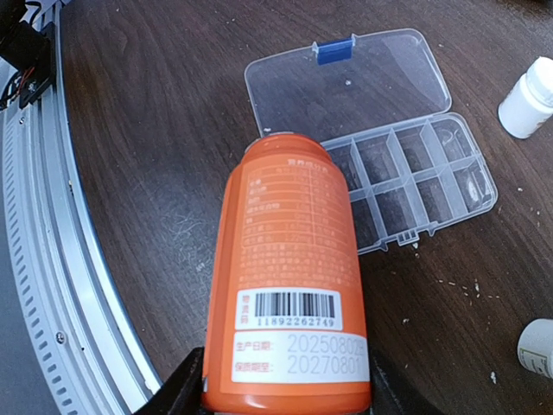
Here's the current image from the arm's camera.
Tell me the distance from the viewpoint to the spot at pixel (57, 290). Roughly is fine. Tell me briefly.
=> Close to 7 inches.
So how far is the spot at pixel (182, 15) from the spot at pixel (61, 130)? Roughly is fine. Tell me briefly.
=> 7 inches or so.
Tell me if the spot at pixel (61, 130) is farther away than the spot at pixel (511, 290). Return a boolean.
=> True
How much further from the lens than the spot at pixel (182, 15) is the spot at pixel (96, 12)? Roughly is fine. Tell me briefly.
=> Just about 2 inches.
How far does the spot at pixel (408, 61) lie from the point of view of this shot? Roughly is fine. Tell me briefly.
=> 8 inches.
